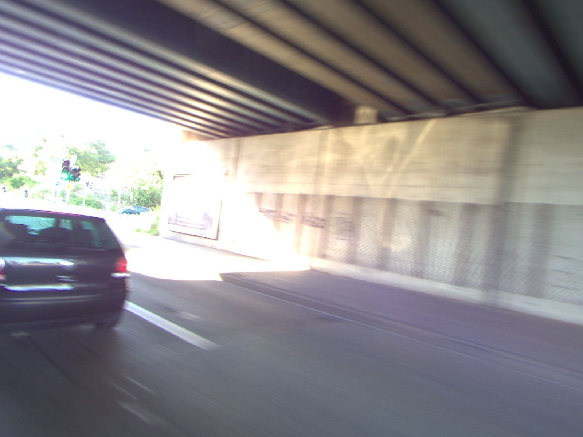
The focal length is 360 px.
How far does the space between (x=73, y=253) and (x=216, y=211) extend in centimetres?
1180

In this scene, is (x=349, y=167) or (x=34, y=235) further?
(x=349, y=167)

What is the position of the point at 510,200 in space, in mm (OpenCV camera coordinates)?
(5152, -416, 8593)

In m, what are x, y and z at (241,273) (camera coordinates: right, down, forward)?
(-1.36, 1.44, 9.74)

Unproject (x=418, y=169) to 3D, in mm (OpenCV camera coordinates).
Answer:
(3473, -1304, 9996)

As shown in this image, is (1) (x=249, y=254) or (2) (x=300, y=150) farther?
(1) (x=249, y=254)

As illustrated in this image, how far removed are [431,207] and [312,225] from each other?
3870mm

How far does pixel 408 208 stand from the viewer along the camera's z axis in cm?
1008

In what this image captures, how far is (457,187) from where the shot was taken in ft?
30.6

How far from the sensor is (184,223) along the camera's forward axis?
16.6 meters

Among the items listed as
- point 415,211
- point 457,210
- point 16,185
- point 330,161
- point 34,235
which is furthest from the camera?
point 16,185

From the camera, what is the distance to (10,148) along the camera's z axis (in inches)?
2749

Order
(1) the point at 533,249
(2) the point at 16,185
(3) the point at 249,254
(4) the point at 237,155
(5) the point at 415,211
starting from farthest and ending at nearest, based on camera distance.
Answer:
(2) the point at 16,185
(4) the point at 237,155
(3) the point at 249,254
(5) the point at 415,211
(1) the point at 533,249

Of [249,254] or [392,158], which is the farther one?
[249,254]

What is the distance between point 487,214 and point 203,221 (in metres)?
11.0

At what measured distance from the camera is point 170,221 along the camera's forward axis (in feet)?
57.0

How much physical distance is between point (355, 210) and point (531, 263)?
15.2 ft

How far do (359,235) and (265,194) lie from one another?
424 centimetres

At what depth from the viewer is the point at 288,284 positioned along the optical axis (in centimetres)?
886

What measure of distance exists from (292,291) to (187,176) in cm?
1055

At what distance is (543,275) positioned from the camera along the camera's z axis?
804 centimetres

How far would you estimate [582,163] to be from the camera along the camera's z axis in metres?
7.82

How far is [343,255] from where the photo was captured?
36.9 feet
